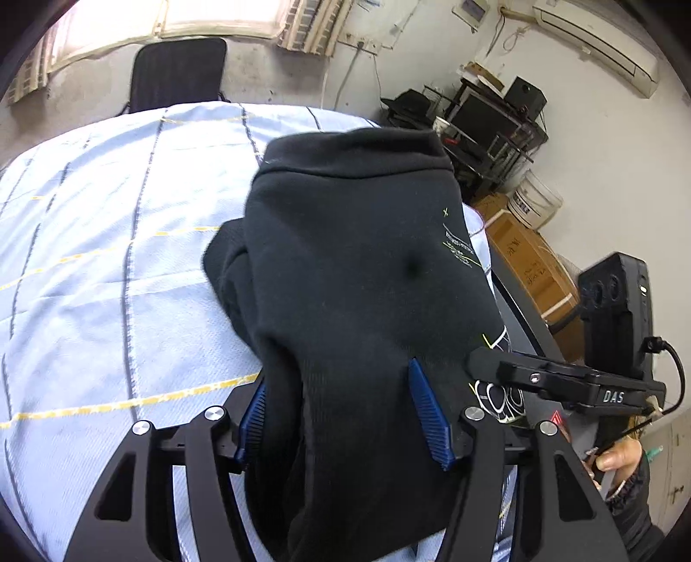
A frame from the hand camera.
Question: Which sits in front relative to the camera, the surface at <507, 286> or the surface at <472, 185>?
Answer: surface at <507, 286>

Question: How far away from the viewer does the surface at <185, 351> sit? (in inches) Round it.
Answer: 7

Question: camera to the surface at <219, 420> distance pls
(in inches) Round it.
Answer: 3

Question: Range to the surface at <448, 113>? (in inches) Round it.
Answer: 52

Question: The surface at <122, 320> or the surface at <410, 119>, farther from camera?
Answer: surface at <410, 119>

Question: Any idea how far the surface at <507, 286> is from the surface at <472, 185>? (in inches) Round it.
Answer: 41

